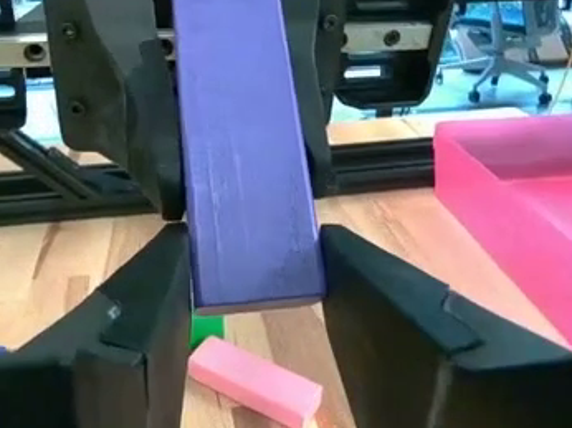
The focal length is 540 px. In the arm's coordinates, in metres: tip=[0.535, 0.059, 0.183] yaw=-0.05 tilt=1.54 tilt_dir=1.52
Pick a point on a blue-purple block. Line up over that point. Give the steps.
Blue-purple block: at (250, 205)
Going straight down, the gripper lands at: (273, 245)
Offset right in the picture ≈ -0.005 m
Offset up in the picture ≈ -0.001 m
Picture right, in the arm's axes = (cos(yaw), sin(yaw)) = (cos(-0.05), sin(-0.05)) = (0.999, -0.050)
Picture up, in the arm's axes = (-sin(yaw), cos(yaw)) = (0.050, 0.999)
Move = offset right × picture right + offset up × picture up = -0.005 × (0.999, -0.050) + (-0.001) × (0.050, 0.999) = (-0.005, -0.001) m
Target = tip + move = (0.535, 0.059) + (-0.005, -0.001) = (0.530, 0.058) m
Distance to move = √((-0.005)² + (-0.001)²) = 0.005 m
Already lined up (within 0.02 m)? 0.005 < 0.02, so yes
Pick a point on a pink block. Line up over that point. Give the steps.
Pink block: at (250, 379)
Going straight down, the gripper lands at: (273, 245)
Offset right in the picture ≈ 0.001 m
Offset up in the picture ≈ 0.134 m (as if seen from straight overhead; perspective puts the point's pixel below the landing spot)
Picture right, in the arm's axes = (cos(yaw), sin(yaw)) = (cos(-0.05), sin(-0.05)) = (0.999, -0.050)
Picture up, in the arm's axes = (-sin(yaw), cos(yaw)) = (0.050, 0.999)
Move = offset right × picture right + offset up × picture up = 0.001 × (0.999, -0.050) + 0.134 × (0.050, 0.999) = (0.008, 0.134) m
Target = tip + move = (0.535, 0.059) + (0.008, 0.134) = (0.543, 0.193) m
Distance to move = √(0.008² + 0.134²) = 0.134 m
Already lined up (within 0.02 m)? 0.134 ≥ 0.02, so no
